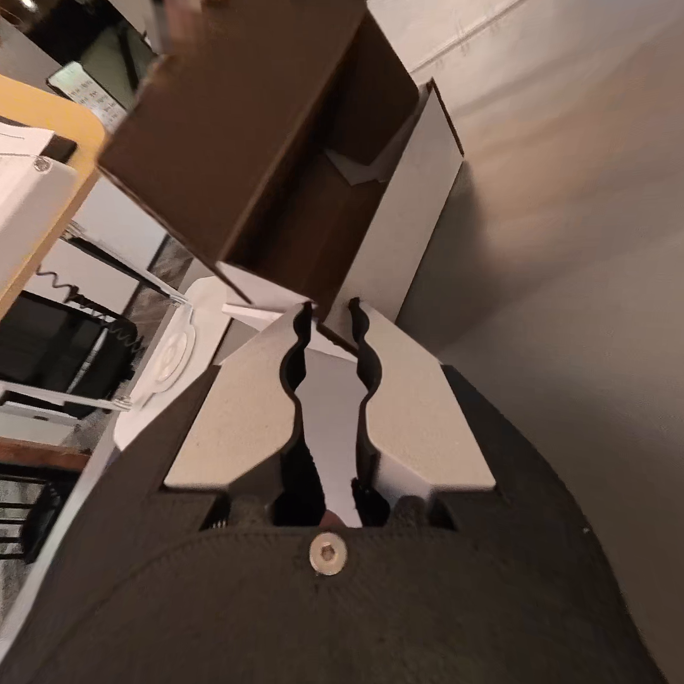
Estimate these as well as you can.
[request] Which has the larger distance to the camera, the spot at pixel x=333, y=195 or the spot at pixel x=654, y=406? Answer in a sentence.
[reply] When the spot at pixel x=333, y=195 and the spot at pixel x=654, y=406 are compared by camera distance, the farther is the spot at pixel x=333, y=195.
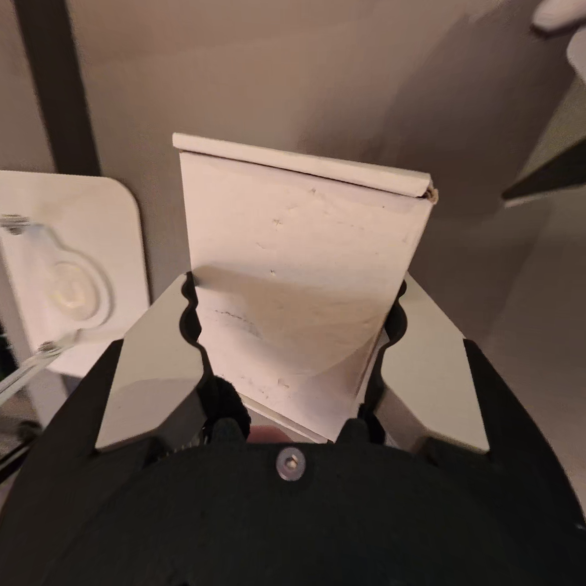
[request] Which has the larger distance to the camera, the spot at pixel x=147, y=243 or the spot at pixel x=505, y=3? Answer in a sentence.
[reply] When the spot at pixel x=147, y=243 and the spot at pixel x=505, y=3 are compared by camera distance, the farther is the spot at pixel x=147, y=243.
